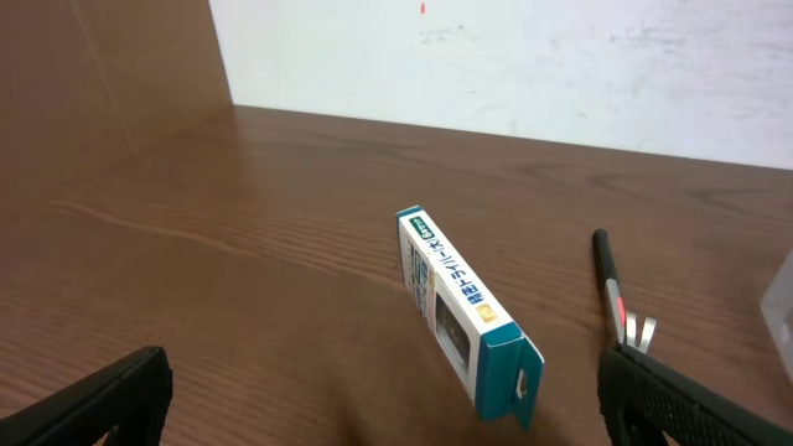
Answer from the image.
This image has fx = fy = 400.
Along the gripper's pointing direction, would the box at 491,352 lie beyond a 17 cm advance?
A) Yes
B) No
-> B) No
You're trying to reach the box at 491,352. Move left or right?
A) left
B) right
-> B) right
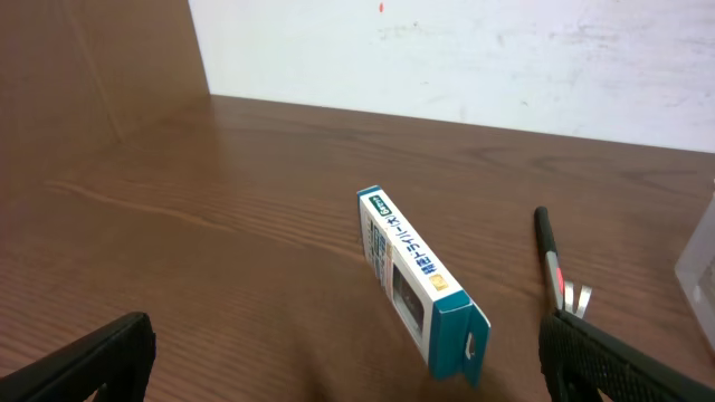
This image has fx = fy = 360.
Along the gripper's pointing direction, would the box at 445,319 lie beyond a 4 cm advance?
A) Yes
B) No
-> A) Yes
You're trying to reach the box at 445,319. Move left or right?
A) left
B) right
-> B) right
